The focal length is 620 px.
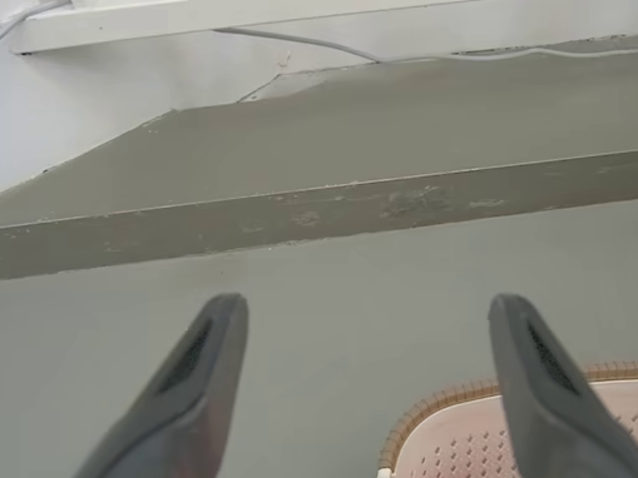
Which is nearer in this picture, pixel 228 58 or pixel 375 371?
pixel 375 371

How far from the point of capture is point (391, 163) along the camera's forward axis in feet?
2.413

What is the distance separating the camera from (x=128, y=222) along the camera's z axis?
2.355ft

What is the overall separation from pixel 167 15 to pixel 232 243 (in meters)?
0.265

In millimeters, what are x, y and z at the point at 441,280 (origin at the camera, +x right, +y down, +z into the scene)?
(137, 46, 673)

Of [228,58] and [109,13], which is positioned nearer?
[109,13]

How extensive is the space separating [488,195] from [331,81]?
32.4cm

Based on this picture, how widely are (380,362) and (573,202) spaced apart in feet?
1.089

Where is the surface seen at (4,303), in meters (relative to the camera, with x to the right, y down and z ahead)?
(-0.368, 0.076, 0.725)

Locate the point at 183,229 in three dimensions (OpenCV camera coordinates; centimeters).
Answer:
(-15.8, -1.1, 72.9)

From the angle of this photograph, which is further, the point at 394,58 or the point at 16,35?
the point at 394,58

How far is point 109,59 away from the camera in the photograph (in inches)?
31.53

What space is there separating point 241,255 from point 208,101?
11.84 inches

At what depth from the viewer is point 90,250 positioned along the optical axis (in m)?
0.738

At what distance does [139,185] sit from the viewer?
2.465 ft

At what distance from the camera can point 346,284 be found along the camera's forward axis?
68.5cm

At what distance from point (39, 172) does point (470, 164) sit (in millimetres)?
535

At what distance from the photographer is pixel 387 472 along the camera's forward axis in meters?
0.365

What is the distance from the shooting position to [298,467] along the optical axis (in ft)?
1.706

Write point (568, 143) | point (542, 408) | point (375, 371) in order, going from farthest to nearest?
point (568, 143), point (375, 371), point (542, 408)

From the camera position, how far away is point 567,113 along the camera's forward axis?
78.2 cm

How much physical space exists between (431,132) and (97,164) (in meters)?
0.428

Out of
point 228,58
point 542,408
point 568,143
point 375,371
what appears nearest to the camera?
point 542,408
